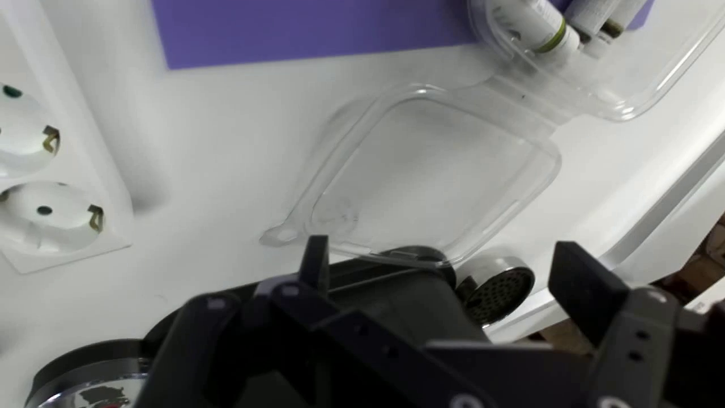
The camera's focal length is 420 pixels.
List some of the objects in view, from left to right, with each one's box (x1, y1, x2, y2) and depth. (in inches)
white power strip: [0, 0, 133, 273], 7.2 in
round black silver object: [25, 339, 151, 408], 10.5 in
purple sheet: [153, 0, 475, 69], 7.5 in
clear plastic container: [261, 0, 725, 267], 12.4 in
round black silver object: [457, 257, 535, 327], 15.9 in
round metal mesh part: [464, 268, 534, 326], 16.4 in

